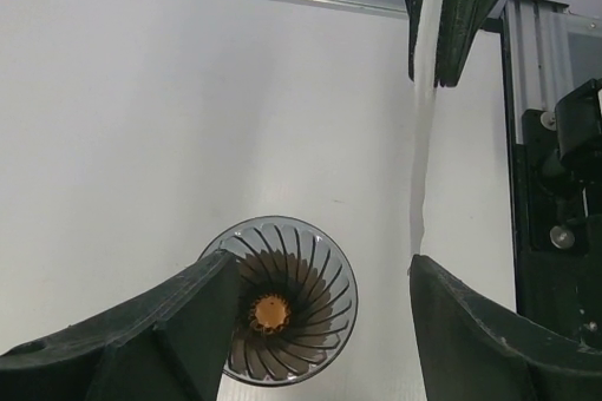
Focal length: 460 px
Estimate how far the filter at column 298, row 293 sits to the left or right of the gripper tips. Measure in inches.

Estimate: 1.0 in left.

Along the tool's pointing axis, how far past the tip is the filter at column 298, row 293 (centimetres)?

The filter at column 298, row 293: 9.2 cm.

